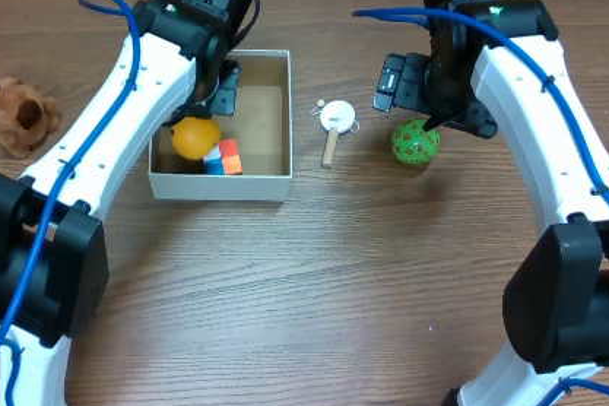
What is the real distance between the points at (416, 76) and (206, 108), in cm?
24.2
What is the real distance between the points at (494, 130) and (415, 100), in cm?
9.8
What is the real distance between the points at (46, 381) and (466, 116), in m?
0.520
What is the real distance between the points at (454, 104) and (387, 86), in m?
0.091
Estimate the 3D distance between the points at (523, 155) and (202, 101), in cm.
34.0
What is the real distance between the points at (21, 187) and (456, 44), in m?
0.386
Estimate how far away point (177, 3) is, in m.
0.593
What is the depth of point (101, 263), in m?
0.513
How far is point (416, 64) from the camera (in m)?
0.760
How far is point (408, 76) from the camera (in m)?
0.758
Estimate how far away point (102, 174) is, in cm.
49.6
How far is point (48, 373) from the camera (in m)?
0.595
